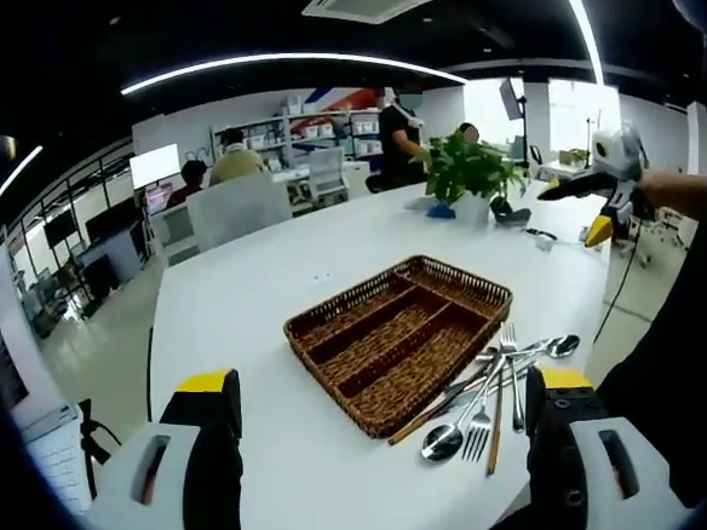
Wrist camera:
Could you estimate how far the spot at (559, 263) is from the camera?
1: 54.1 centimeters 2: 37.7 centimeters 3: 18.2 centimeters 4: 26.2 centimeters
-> 1: 54.1 centimeters
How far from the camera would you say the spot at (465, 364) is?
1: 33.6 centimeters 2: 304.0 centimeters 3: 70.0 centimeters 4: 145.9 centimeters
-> 1: 33.6 centimeters
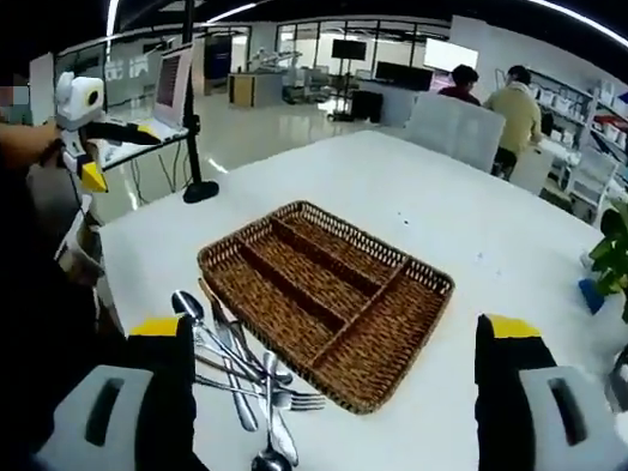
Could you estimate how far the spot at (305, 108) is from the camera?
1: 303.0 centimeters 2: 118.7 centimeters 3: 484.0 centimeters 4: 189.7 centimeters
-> 3: 484.0 centimeters
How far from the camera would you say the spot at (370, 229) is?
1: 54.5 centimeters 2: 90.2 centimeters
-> 1: 54.5 centimeters
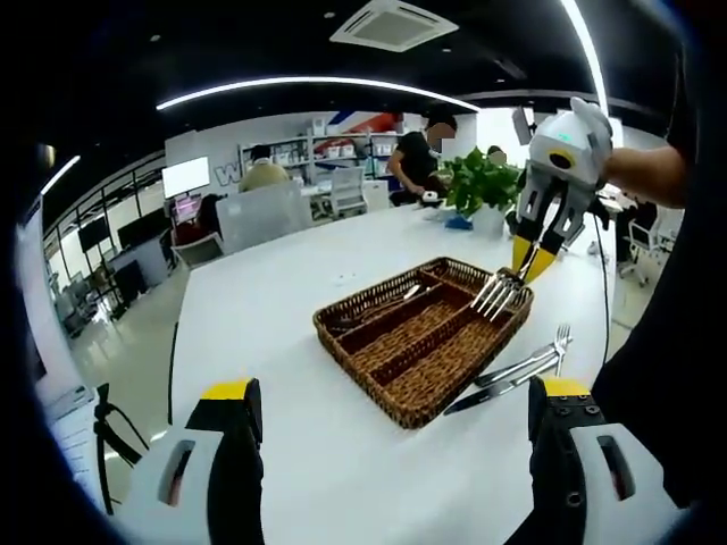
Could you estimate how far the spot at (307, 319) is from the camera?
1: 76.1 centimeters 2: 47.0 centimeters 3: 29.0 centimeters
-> 2: 47.0 centimeters
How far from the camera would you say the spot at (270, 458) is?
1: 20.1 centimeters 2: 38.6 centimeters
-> 1: 20.1 centimeters
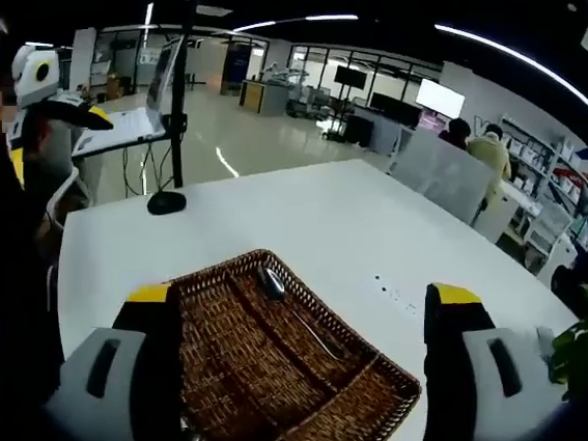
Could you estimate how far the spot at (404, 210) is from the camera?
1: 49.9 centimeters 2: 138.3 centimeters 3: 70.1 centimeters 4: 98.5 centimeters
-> 3: 70.1 centimeters
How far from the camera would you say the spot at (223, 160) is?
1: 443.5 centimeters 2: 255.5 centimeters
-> 2: 255.5 centimeters
